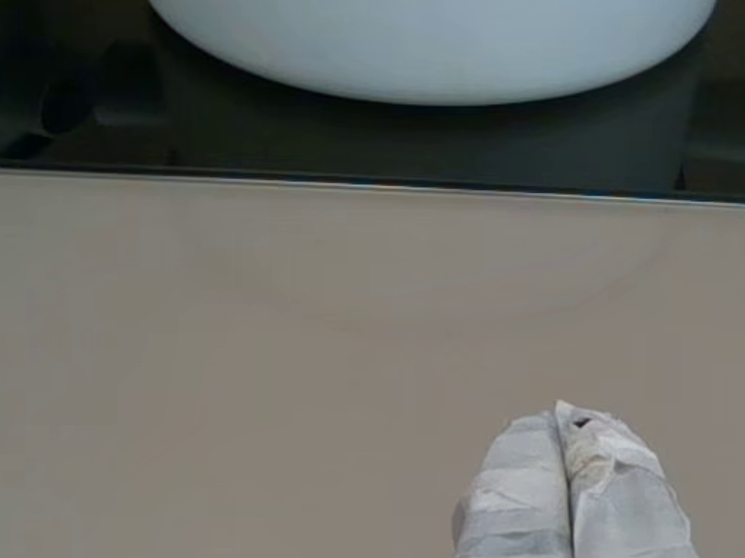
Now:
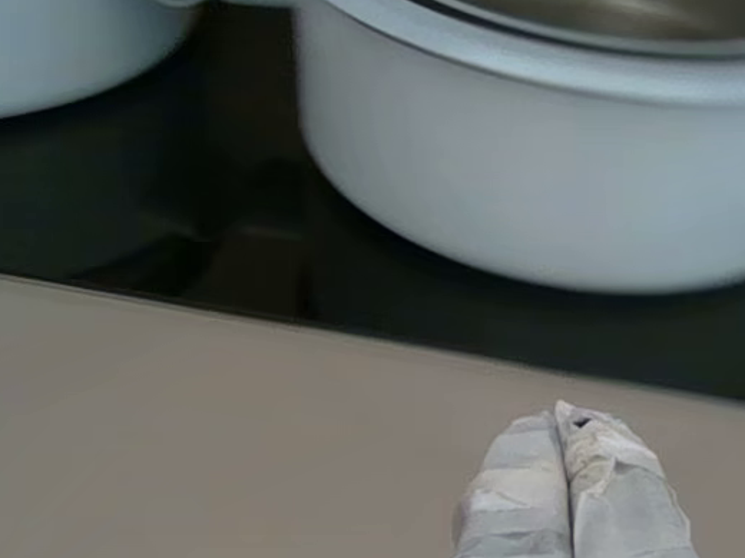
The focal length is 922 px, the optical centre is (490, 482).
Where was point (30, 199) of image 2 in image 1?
out of view
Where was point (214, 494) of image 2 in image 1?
[97, 344]
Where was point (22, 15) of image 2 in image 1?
out of view
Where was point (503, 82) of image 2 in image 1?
out of view
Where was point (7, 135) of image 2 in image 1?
out of view
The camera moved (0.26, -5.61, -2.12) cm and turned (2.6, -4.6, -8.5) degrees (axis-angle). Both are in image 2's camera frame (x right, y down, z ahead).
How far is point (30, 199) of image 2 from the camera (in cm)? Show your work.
Match in image 1: out of view, so can't triangulate
Estimated depth ~ 46.5 cm
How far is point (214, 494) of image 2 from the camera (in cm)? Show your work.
Match in image 1: (97, 344)
Lens distortion: small
Without the rotation = (97, 344) rotated by (-2.6, 4.6, 8.5) degrees = (204, 341)
Disparity in y = 341 - 494 = -153 px
Pixels from centre = 341 - 482 = -141 px
Depth = (focal length * move down - pixels from centre * move ahead) / disparity = (922 * (-5.61) - (-141) * (-2.12)) / (-153) = (-5172.42 - 298.92) / (-153) = -5471.34 / (-153) = 35.8 cm
